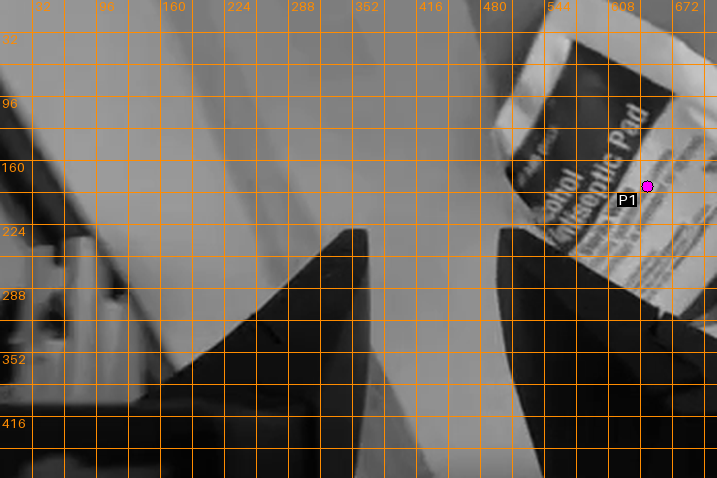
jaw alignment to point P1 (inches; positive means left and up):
(-1.3, +0.4)
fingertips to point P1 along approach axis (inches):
0.3
